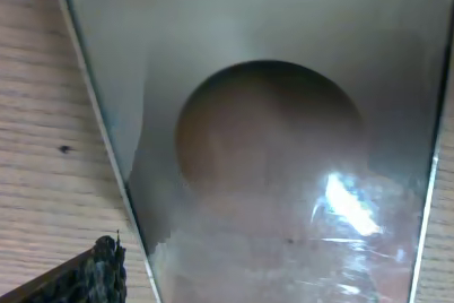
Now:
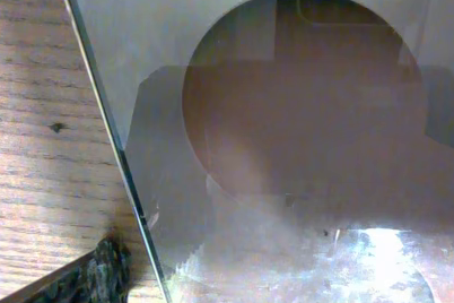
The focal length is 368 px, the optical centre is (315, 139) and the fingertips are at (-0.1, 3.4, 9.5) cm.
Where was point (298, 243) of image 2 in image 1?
[267, 249]
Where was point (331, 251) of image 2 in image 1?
[294, 255]
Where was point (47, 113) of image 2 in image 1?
[57, 138]
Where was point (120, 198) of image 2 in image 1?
[118, 207]
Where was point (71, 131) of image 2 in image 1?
[77, 152]
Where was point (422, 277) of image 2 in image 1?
[368, 275]
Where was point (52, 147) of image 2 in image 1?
[60, 165]
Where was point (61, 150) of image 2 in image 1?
[67, 168]
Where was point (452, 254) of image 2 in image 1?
[391, 259]
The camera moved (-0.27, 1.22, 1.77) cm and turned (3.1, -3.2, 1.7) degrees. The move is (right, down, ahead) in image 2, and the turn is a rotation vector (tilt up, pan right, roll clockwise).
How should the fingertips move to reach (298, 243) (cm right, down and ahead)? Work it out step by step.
Match in image 1: (267, 249)
Lens distortion: small
Without the rotation = (267, 249) rotated by (-3.1, 3.2, -1.7) degrees = (291, 271)
Disparity in y = 271 - 243 = 28 px
Pixels from centre = 271 - 139 = 132 px
Depth = (focal length * move down - pixels from centre * move ahead) / disparity = (368 * 1.22 - 132 * 1.77) / 28 = (448.96 - 233.64) / 28 = 215.32 / 28 = 7.7 cm
Right of the camera = (x - centre x) * depth / focal length = (298 - 315) * 7.7 / 368 = -0.4 cm
Down from the camera = (y - centre y) * depth / focal length = (243 - 139) * 7.7 / 368 = 2.2 cm
Offset = (right, down, depth) - fingertips = (-0.4, 2.2, 7.7) - (-0.1, 3.4, 9.5) = (-0.3, -1.2, -1.8) cm
Between the fingers? no
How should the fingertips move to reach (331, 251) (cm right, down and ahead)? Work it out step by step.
Match in image 1: (294, 255)
Lens distortion: small
Without the rotation = (294, 255) rotated by (-3.1, 3.2, -1.7) degrees = (318, 277)
Disparity in y = 277 - 251 = 26 px
Pixels from centre = 277 - 139 = 138 px
Depth = (focal length * move down - pixels from centre * move ahead) / disparity = (368 * 1.22 - 138 * 1.77) / 26 = (448.96 - 244.26) / 26 = 204.7 / 26 = 7.9 cm
Right of the camera = (x - centre x) * depth / focal length = (331 - 315) * 7.9 / 368 = 0.3 cm
Down from the camera = (y - centre y) * depth / focal length = (251 - 139) * 7.9 / 368 = 2.4 cm
Offset = (right, down, depth) - fingertips = (0.3, 2.4, 7.9) - (-0.1, 3.4, 9.5) = (0.4, -1.0, -1.6) cm
Between the fingers? maybe
